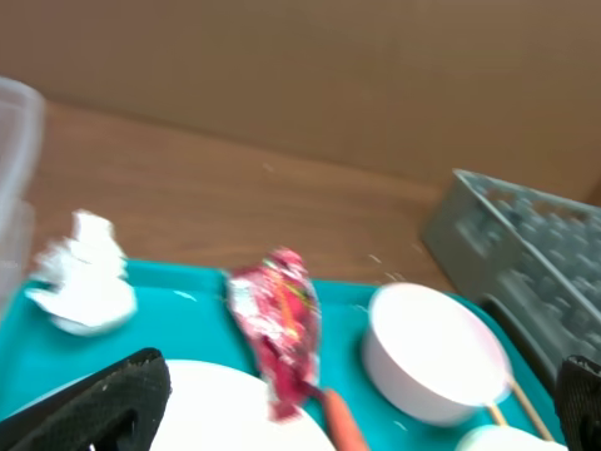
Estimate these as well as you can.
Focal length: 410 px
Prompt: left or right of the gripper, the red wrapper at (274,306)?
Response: Relative to my fingers, the red wrapper at (274,306) is on my left.

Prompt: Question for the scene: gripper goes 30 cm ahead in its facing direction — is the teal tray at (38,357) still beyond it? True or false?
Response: false

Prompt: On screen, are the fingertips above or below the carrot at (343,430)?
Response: The fingertips appear above the carrot at (343,430) in the image.

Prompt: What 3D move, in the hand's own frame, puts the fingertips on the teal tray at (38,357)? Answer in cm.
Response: Using the gripper's own axes, the move from the fingertips to the teal tray at (38,357) is 19.1 cm left, 10.2 cm down and 10.8 cm forward.

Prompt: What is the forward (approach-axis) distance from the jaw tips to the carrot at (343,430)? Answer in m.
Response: The gripper's remaining advance to be level with the carrot at (343,430) is 0.104 m.

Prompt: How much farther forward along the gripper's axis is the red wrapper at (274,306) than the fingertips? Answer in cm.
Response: The approach-axis offset between the TCP and the red wrapper at (274,306) is 19.0 cm.

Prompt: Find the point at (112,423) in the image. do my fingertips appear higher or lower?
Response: The fingertips are higher in the image.

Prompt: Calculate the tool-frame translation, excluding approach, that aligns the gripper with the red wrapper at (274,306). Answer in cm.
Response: The alignment correction needed for the red wrapper at (274,306) in the end effector's frame is 7.0 cm left and 12.6 cm down.

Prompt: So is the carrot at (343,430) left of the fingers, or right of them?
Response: Measured against the claw, the carrot at (343,430) lies left.

